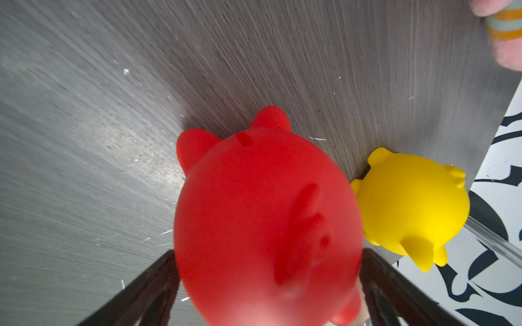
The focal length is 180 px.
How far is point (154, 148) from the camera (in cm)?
13.1
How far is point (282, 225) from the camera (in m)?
0.071
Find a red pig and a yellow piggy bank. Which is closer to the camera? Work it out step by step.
Red pig: at (269, 225), depth ≈ 7.1 cm
Yellow piggy bank: at (412, 194), depth ≈ 18.5 cm
Comparison: 7.1 < 18.5
Closer: red pig
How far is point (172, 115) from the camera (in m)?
0.124
